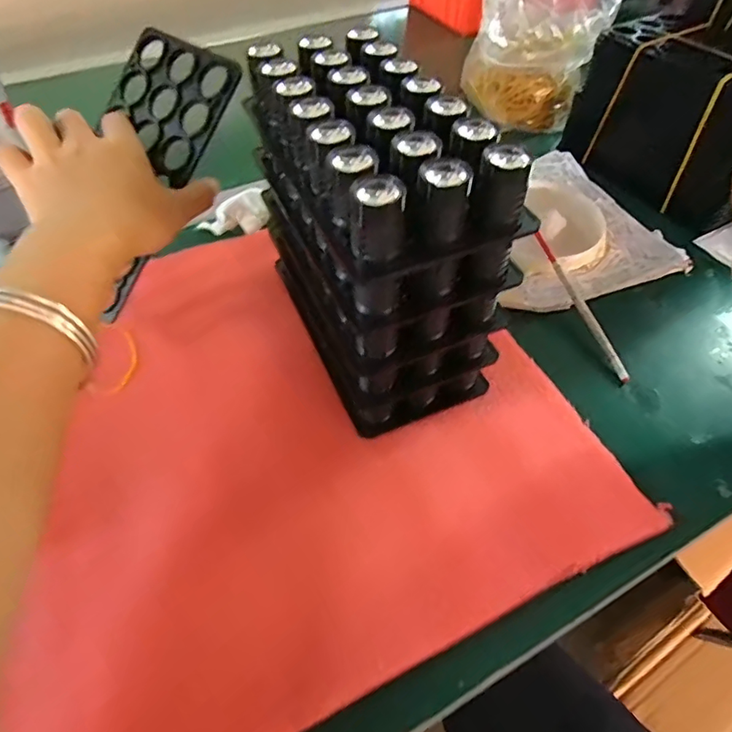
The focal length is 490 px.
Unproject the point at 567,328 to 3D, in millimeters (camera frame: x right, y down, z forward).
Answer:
(161, -30, 390)

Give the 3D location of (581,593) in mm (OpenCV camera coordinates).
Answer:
(127, 134, 288)

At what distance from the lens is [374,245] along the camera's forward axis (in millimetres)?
215

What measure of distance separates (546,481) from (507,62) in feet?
1.495

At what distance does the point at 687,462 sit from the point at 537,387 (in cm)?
10.4

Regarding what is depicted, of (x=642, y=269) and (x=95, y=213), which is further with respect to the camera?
(x=642, y=269)

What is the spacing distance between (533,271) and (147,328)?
0.323 m

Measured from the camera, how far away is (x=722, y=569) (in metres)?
0.648

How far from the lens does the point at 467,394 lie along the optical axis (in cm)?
34.4

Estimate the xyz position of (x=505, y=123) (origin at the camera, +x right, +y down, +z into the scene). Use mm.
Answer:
(166, -288, 580)

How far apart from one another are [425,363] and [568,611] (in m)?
0.167

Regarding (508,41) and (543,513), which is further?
(508,41)

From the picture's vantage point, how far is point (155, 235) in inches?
11.04

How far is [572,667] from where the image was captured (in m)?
0.482

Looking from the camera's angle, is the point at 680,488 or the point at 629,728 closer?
the point at 680,488

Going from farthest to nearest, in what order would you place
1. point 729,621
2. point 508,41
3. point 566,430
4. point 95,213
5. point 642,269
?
point 729,621 → point 508,41 → point 642,269 → point 566,430 → point 95,213

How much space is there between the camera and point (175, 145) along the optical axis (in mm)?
334

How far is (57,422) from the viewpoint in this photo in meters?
0.225

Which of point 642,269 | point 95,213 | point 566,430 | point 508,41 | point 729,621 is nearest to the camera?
point 95,213

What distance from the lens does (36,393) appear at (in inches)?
8.60

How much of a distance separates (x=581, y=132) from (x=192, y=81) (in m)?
0.394

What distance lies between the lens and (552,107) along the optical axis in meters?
0.561

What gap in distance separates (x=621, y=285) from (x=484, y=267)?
0.757 ft
